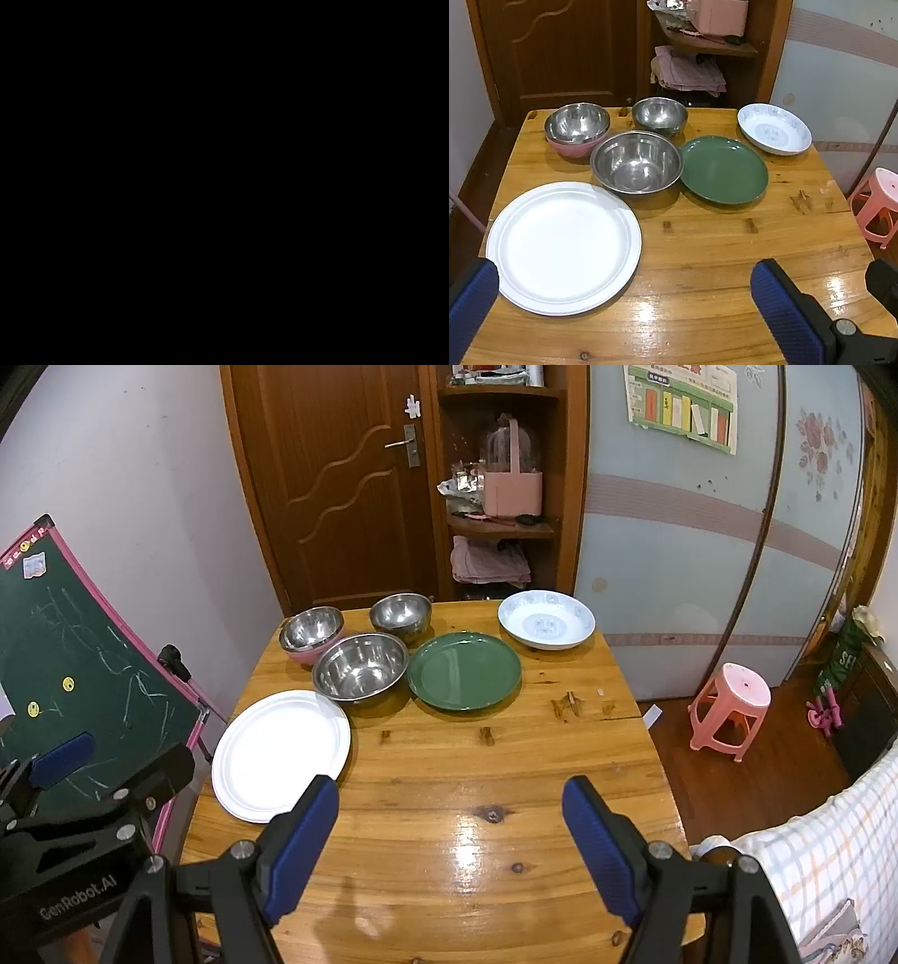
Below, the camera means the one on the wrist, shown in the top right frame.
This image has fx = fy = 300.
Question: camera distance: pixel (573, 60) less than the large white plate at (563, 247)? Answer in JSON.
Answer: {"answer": false}

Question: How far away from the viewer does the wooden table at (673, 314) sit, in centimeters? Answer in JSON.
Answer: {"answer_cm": 36.8}

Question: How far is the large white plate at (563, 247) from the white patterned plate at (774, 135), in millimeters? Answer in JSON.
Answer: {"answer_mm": 503}

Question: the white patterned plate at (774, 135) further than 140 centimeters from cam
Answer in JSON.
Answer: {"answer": false}

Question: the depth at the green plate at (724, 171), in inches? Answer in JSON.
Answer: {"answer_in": 22.1}

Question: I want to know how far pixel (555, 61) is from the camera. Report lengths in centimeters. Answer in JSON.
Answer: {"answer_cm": 141.1}

